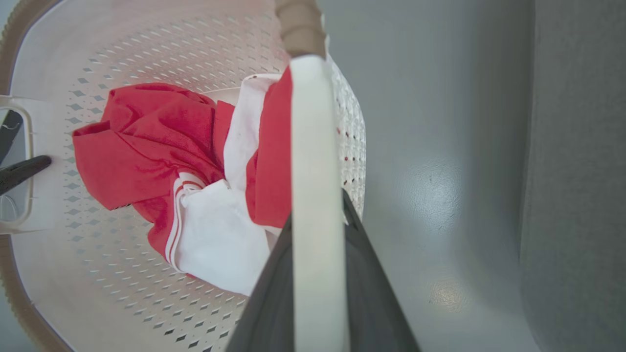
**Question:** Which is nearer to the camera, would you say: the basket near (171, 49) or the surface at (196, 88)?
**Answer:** Between the basket near (171, 49) and the surface at (196, 88), the one more in the foreground is the basket near (171, 49).

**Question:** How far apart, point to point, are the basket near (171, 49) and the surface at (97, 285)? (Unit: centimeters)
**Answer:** Taking depth into account, the basket near (171, 49) and the surface at (97, 285) are 21.2 cm apart.

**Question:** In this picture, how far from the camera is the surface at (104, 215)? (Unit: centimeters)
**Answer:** The camera is separated from the surface at (104, 215) by 22.0 cm.

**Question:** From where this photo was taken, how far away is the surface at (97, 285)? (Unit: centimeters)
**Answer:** The distance between the lens and the surface at (97, 285) is 19.9 cm.

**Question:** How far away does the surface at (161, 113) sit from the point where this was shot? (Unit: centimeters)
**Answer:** Seen from the camera, the surface at (161, 113) lies at a depth of 17.9 cm.

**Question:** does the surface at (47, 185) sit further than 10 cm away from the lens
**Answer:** Yes.

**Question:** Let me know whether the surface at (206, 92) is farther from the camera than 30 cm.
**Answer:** No.

